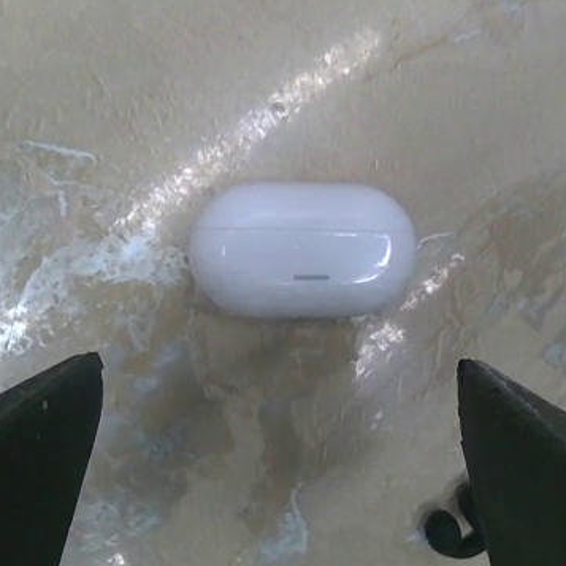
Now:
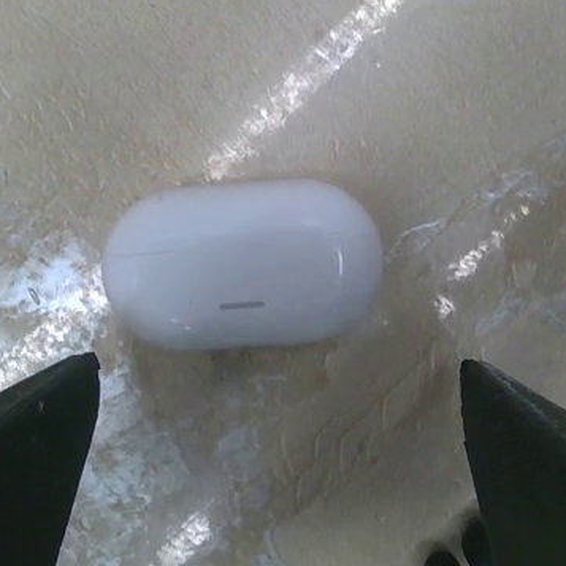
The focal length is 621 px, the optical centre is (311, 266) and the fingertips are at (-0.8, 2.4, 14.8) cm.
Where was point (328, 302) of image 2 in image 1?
[377, 281]
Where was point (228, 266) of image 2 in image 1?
[302, 244]
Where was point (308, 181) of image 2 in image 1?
[363, 186]
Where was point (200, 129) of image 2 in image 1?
[269, 140]
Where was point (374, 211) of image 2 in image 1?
[411, 216]
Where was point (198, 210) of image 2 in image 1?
[277, 198]
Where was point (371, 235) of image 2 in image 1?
[410, 233]
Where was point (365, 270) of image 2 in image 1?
[404, 259]
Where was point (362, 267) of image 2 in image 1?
[402, 256]
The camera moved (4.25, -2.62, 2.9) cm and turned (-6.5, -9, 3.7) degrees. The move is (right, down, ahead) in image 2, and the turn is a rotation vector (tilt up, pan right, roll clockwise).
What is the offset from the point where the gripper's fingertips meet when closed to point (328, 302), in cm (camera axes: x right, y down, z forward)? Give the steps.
Same point in image 1: (377, 281)
Lens distortion: small
With the camera's turn undone = (377, 281) rotated by (6.5, 9, -3.7) degrees = (477, 202)
Parallax in x = 477 - 328 = 149 px
Pixels from centre = 477 - 311 = 166 px
Depth = (focal length × move right - pixels from centre × move ahead) / parallax = (621 × 4.25 - 166 × 2.9) / 149 = (2639.25 - 481.4) / 149 = 2157.85 / 149 = 14.5 cm
Right of the camera = (x - centre x) × depth / focal length = (328 - 311) × 14.5 / 621 = 0.4 cm
Down from the camera = (y - centre y) × depth / focal length = (302 - 266) × 14.5 / 621 = 0.8 cm
From the fingertips = (right, down, depth) - fingertips = (0.4, 0.8, 14.5) - (-0.8, 2.4, 14.8) = (1.2, -1.6, -0.3) cm
Between the fingers? maybe
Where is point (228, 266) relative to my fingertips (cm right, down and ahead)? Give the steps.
Same point in image 1: (302, 244)
Lens distortion: small
With the camera's turn undone = (302, 244) rotated by (6.5, 9, -3.7) degrees = (397, 170)
Parallax in x = 397 - 228 = 169 px
Pixels from centre = 397 - 311 = 86 px
Depth = (focal length × move right - pixels from centre × move ahead) / parallax = (621 × 4.25 - 86 × 2.9) / 169 = (2639.25 - 249.4) / 169 = 2389.85 / 169 = 14.1 cm
Right of the camera = (x - centre x) × depth / focal length = (228 - 311) × 14.1 / 621 = -1.9 cm
Down from the camera = (y - centre y) × depth / focal length = (266 - 266) × 14.1 / 621 = 0.0 cm
From the fingertips = (right, down, depth) - fingertips = (-1.9, 0.0, 14.1) - (-0.8, 2.4, 14.8) = (-1.1, -2.4, -0.7) cm
Between the fingers? no
